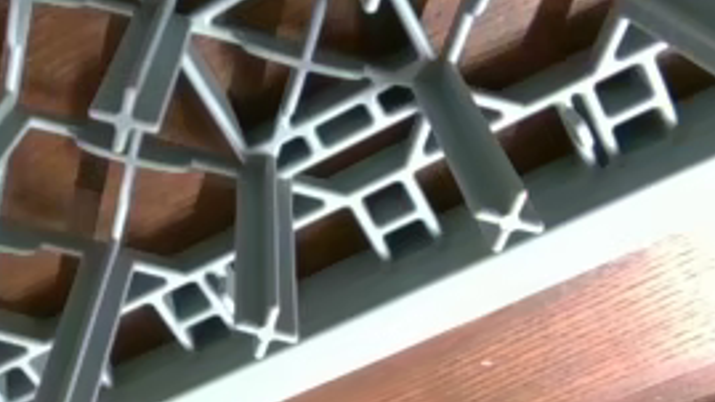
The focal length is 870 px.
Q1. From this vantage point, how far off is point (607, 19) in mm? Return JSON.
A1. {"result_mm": 238}

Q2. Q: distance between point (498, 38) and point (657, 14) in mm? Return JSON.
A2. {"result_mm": 50}

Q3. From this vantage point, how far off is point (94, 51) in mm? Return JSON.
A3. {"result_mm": 237}

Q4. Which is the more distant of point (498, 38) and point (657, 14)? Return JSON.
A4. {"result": "point (498, 38)"}

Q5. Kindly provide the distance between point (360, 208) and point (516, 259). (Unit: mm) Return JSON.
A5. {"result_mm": 44}

